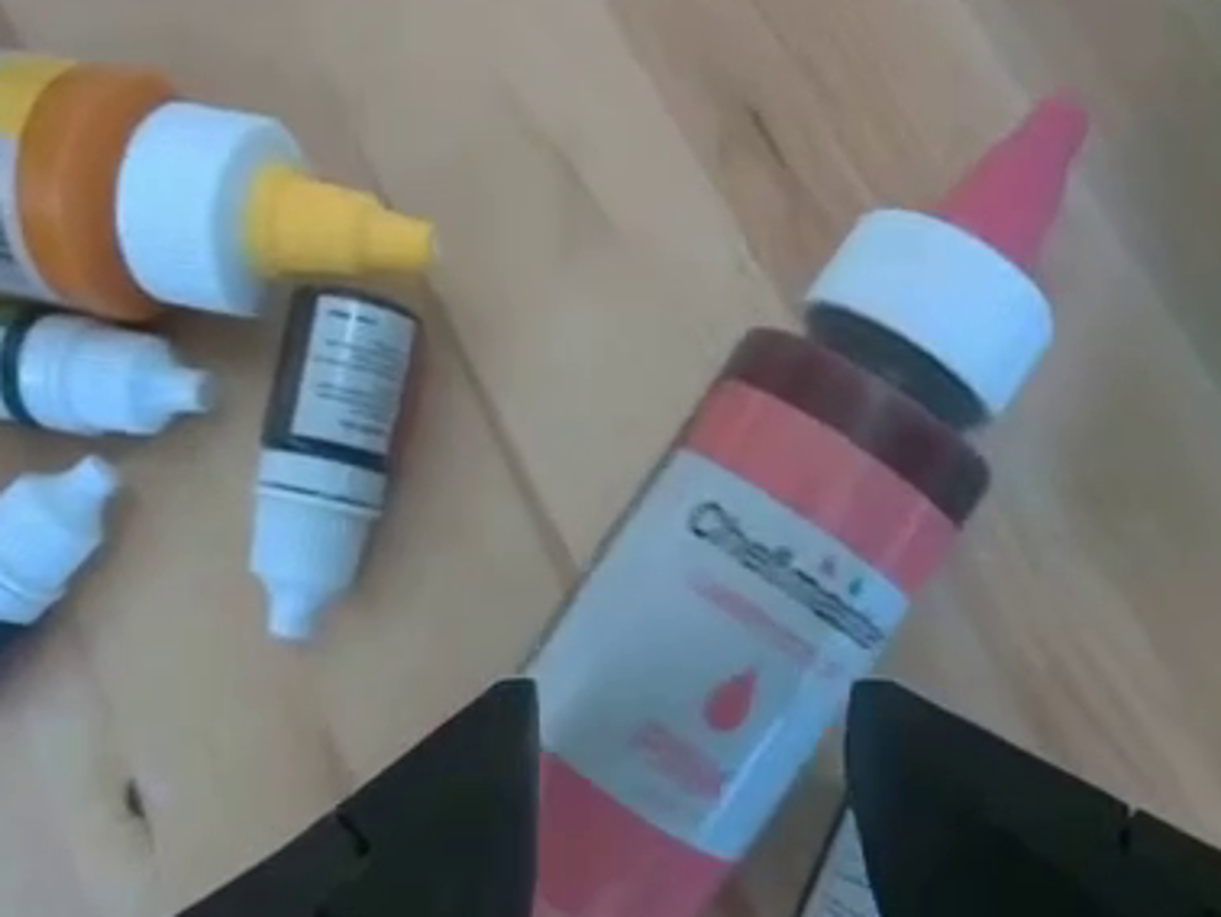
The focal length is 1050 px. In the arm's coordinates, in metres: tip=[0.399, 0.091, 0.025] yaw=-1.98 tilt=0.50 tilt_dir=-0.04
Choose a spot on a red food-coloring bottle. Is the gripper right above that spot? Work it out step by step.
Red food-coloring bottle: at (738, 647)
Going straight down, the gripper lands at: (699, 714)
Error right in the picture ≈ 0.004 m
Error up in the picture ≈ 0.007 m
Picture right, in the arm's axes = (cos(yaw), sin(yaw)) = (cos(-1.98), sin(-1.98)) = (-0.398, -0.917)
Picture up, in the arm's axes = (-sin(yaw), cos(yaw)) = (0.917, -0.398)
Move = error right · picture right + error up · picture up = 0.004 · (-0.398, -0.917) + 0.007 · (0.917, -0.398) = (0.005, -0.006) m
Target = tip + move = (0.399, 0.091) + (0.005, -0.006) = (0.404, 0.085) m
Distance to move = √(0.005² + (-0.006)²) = 0.008 m
Lined up (within 0.02 m)? 0.008 < 0.02, so yes
